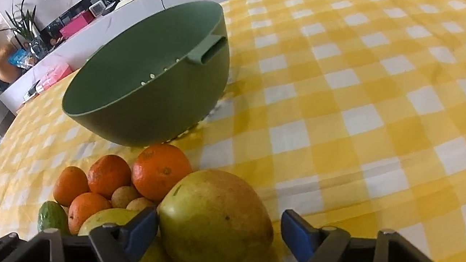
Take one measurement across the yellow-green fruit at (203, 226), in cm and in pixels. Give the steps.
Actual size ≈ 6.1 cm
Edge pixels: (161, 232), (269, 218)
Size in pixels = sqrt((269 - 161)^2 + (232 - 218)^2) = 109 px
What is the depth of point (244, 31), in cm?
36.3
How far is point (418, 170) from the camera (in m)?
0.151
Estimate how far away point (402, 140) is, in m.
0.169
